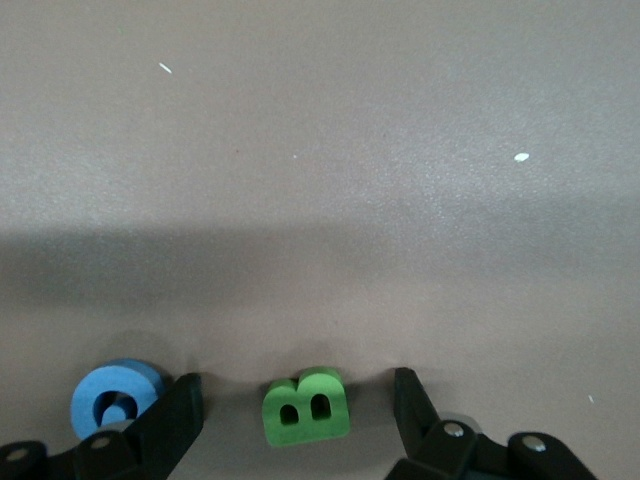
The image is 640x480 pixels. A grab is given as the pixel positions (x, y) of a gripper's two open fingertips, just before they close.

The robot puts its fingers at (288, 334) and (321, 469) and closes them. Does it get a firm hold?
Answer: Yes

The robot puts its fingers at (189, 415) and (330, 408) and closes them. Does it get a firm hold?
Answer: No

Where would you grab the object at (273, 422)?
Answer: [[236, 408], [376, 393]]

